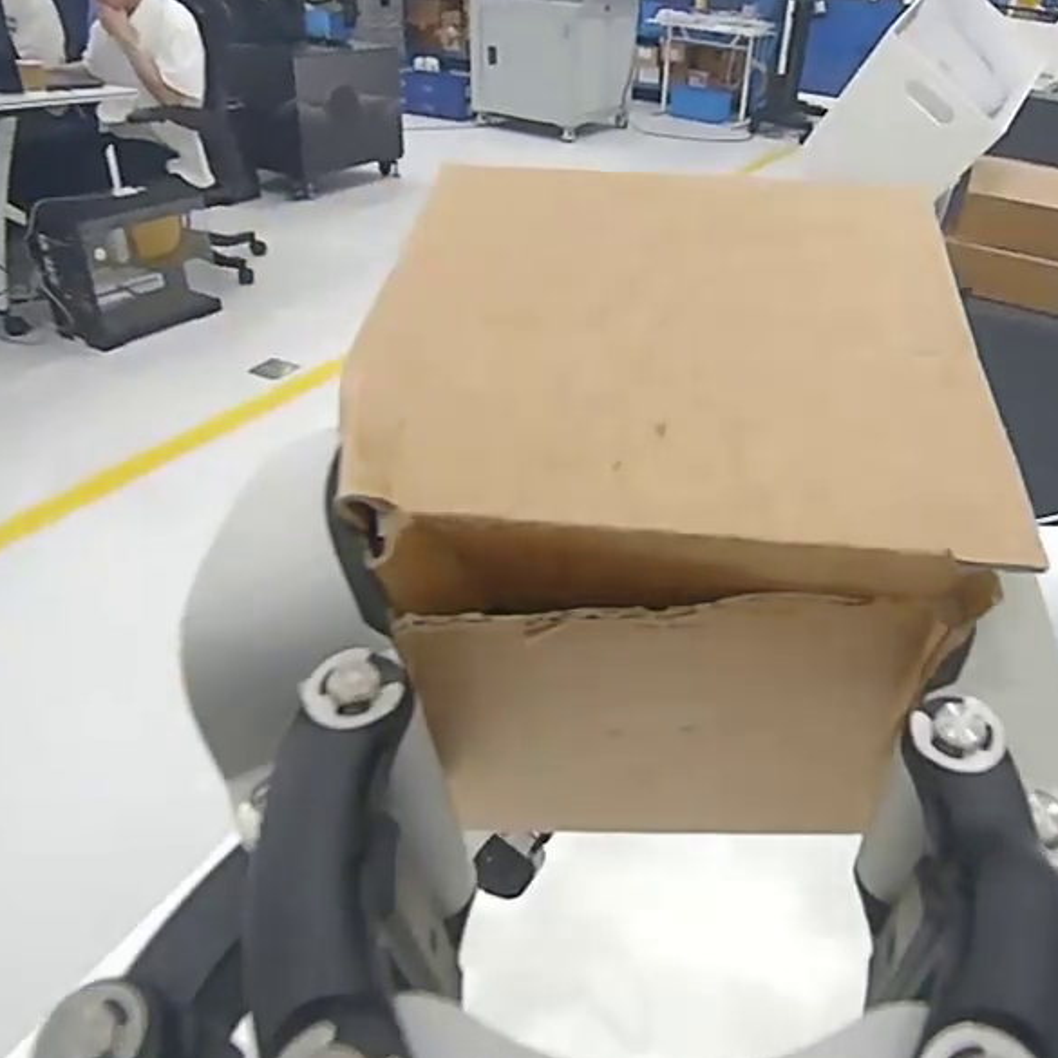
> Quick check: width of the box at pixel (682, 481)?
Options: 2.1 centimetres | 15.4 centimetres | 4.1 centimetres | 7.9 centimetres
7.9 centimetres
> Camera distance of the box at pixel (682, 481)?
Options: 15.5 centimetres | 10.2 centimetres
10.2 centimetres
